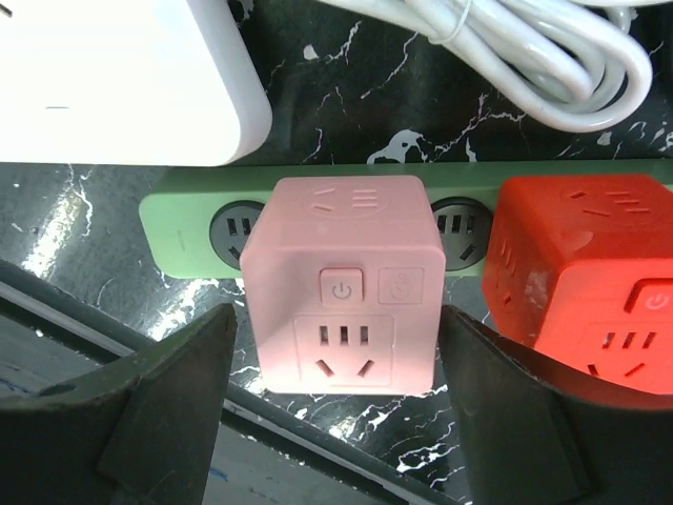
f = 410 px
which way do i move the gripper sideways to get away from the green power strip?
A) right B) left
A
Which direction, right or left, would a robot push the green power strip to get it to the pink cube plug?
A) right B) left
A
